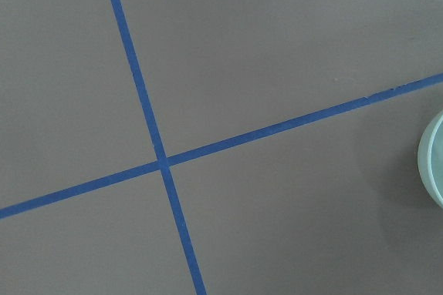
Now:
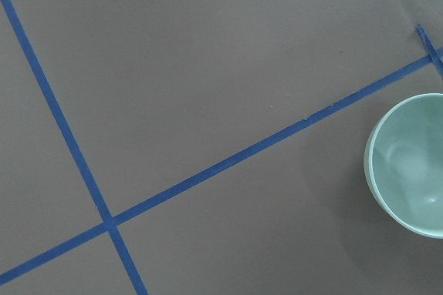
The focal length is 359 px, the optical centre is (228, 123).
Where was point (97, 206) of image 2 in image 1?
[154, 144]
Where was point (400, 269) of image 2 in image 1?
[429, 256]
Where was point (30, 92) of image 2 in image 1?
[105, 22]
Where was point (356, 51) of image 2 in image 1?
[428, 40]
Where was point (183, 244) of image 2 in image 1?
[229, 195]
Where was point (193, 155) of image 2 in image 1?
[252, 112]
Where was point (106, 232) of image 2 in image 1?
[159, 171]
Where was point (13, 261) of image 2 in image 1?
[66, 182]
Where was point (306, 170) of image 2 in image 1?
[358, 146]
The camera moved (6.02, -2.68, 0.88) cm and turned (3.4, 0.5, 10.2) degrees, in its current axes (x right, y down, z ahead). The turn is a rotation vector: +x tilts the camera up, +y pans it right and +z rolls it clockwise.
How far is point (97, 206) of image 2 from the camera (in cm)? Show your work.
Same point in image 1: (154, 144)
Lens distortion: small
Without the rotation = (154, 144) rotated by (-3.4, -0.5, -10.2) degrees = (157, 179)
Disparity in x = 157 − 97 = 60 px
Pixels from centre = 157 − 228 = -71 px
Depth = (focal length × move right − pixels from centre × move ahead) ÷ disparity = (359 × 6.02 − (-71) × 0.88) ÷ 60 = (2161.18 − (-62.48)) ÷ 60 = 2223.66 ÷ 60 = 37.1 cm
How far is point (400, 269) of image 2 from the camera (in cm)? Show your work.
Same point in image 1: (429, 256)
Lens distortion: small
Without the rotation = (429, 256) rotated by (-3.4, -0.5, -10.2) degrees = (452, 241)
Disparity in x = 452 − 400 = 52 px
Pixels from centre = 452 − 228 = 224 px
Depth = (focal length × move right − pixels from centre × move ahead) ÷ disparity = (359 × 6.02 − 224 × 0.88) ÷ 52 = (2161.18 − 197.12) ÷ 52 = 1964.06 ÷ 52 = 37.8 cm
